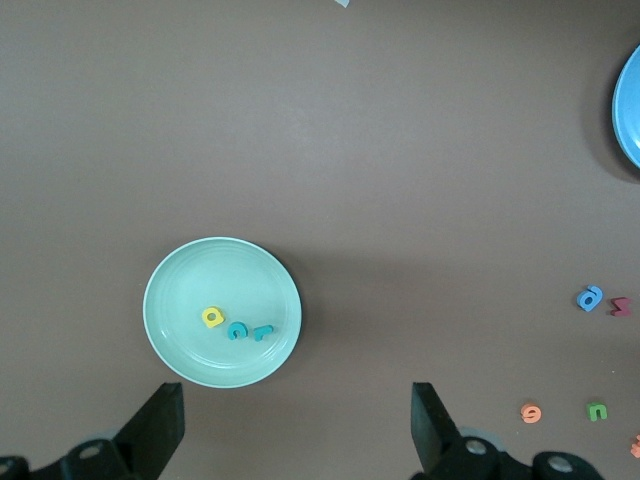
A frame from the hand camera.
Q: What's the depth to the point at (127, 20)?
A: Looks like 45.4 centimetres.
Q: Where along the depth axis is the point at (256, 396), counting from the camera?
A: Approximately 53.1 centimetres.
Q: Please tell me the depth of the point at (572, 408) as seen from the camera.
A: That's 54.3 centimetres.
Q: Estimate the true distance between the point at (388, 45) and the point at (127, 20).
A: Looks like 31.1 centimetres.
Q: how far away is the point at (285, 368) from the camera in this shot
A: 52.6 centimetres, roughly.
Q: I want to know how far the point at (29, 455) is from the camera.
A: The depth is 53.6 centimetres.
